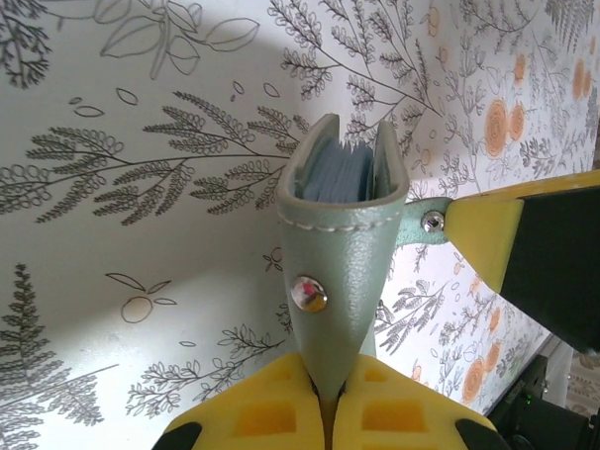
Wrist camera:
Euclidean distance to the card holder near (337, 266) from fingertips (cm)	4
